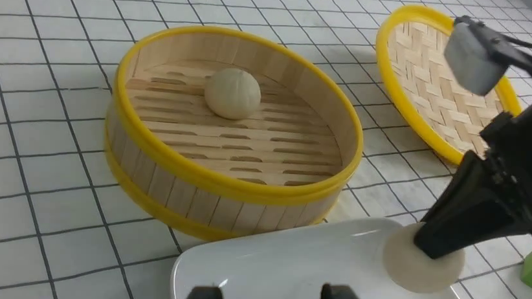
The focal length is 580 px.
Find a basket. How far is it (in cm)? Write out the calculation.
Position in the image: (176, 158)
Edges: (112, 98), (349, 177)
Size in pixels = √((349 - 112)² + (177 - 98)²) = 250 px
Actual size ≈ 19.6 cm
Depth = focal length · actual size / size in pixels = 580 · 19.6 / 250 = 45.5 cm
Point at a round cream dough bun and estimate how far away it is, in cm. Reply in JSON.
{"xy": [423, 274], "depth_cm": 43.9}
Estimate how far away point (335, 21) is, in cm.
79.4
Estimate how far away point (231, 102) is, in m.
0.52
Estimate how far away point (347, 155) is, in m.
0.52
